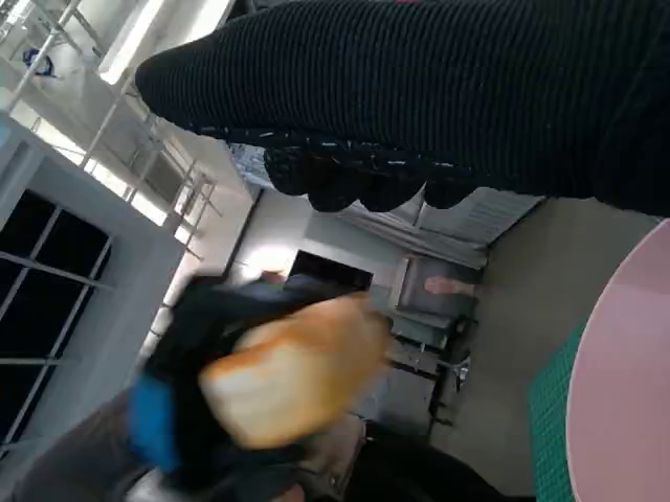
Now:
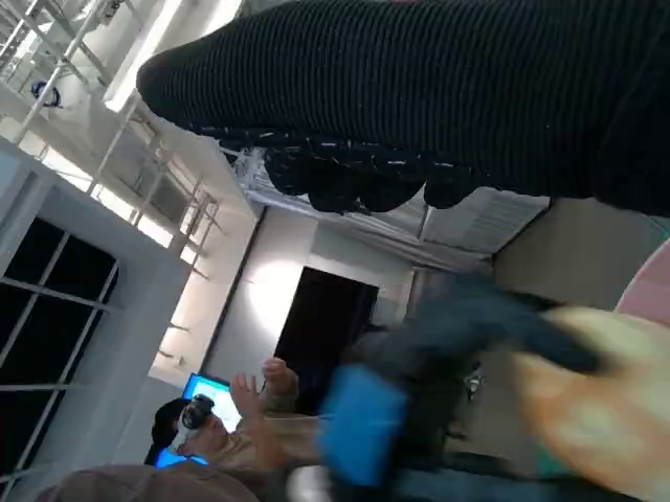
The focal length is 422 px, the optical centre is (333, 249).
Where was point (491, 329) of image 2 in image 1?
moved
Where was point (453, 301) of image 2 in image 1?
moved
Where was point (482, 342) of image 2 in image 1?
moved
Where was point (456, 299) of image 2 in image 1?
moved
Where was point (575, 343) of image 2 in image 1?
moved
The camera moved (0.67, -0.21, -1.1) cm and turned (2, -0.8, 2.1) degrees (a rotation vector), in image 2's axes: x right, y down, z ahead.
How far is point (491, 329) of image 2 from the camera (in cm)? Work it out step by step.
Match in image 1: it moved, so can't triangulate
Depth: about 15.1 cm
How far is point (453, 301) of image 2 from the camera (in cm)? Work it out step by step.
Match in image 1: it moved, so can't triangulate
Depth: about 15.6 cm
